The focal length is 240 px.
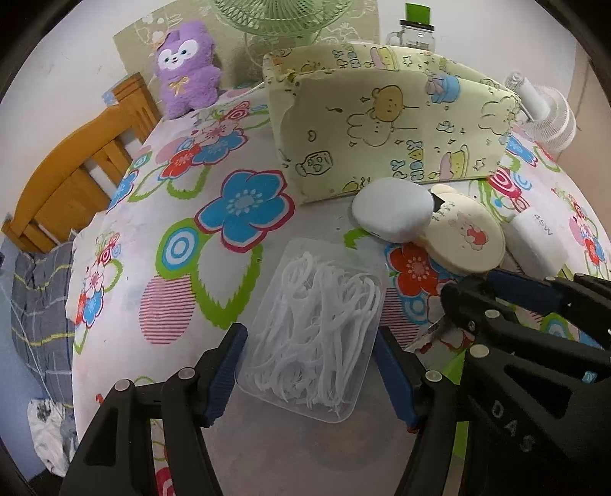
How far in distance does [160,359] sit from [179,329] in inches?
1.07

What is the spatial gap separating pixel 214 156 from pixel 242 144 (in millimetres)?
36

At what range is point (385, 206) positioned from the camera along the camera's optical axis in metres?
0.142

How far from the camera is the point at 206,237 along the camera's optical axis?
174mm

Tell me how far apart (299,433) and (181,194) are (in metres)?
0.234

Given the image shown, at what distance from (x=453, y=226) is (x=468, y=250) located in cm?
2.0

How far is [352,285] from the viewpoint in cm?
12.0

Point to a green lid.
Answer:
[418, 14]

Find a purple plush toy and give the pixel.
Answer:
(185, 64)

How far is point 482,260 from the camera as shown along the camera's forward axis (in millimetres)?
126

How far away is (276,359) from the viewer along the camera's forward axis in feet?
0.352

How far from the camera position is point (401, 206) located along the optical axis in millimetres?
139

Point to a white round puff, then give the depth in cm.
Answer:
[393,213], 13.8 cm

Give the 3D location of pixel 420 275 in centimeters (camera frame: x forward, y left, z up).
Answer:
(13.7, -7.1, -0.6)

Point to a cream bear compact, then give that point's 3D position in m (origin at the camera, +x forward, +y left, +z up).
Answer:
(462, 236), at (0.136, -0.107, 0.021)

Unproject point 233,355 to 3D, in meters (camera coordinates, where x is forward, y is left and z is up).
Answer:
(0.092, 0.032, -0.038)

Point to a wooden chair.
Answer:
(73, 179)

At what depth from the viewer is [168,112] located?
13.39 inches

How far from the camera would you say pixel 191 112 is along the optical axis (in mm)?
352

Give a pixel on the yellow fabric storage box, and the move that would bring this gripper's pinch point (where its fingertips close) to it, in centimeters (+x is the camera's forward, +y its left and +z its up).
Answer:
(382, 129), offset (-1.1, -4.5, 11.7)

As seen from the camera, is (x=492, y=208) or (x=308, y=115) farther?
(x=492, y=208)

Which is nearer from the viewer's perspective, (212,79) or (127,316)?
(127,316)

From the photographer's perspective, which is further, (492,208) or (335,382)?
(492,208)
